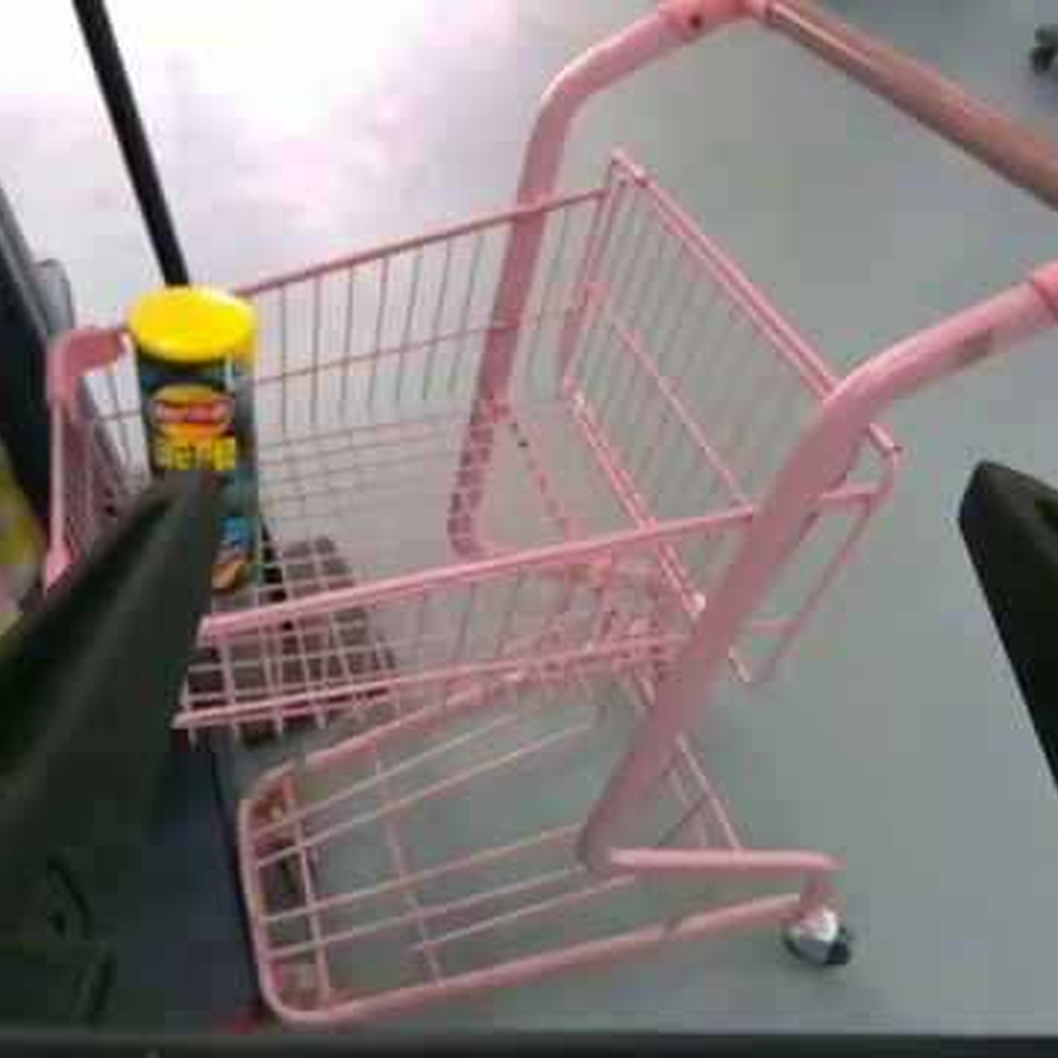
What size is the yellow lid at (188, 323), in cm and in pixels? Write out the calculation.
Physical size ≈ 6.8 cm
Edges: (127, 323), (254, 323)
Apparent size = 254 - 127 = 127 px
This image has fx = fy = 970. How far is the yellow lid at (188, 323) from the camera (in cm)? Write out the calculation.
Depth = focal length × physical size / apparent size = 970 × 6.8 / 127 = 51.9 cm
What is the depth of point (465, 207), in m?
2.224
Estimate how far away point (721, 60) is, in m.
2.823
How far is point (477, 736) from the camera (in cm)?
124.3
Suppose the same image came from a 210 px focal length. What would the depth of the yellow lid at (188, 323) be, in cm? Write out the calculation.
Depth = focal length × physical size / apparent size = 210 × 6.8 / 127 = 11.2 cm
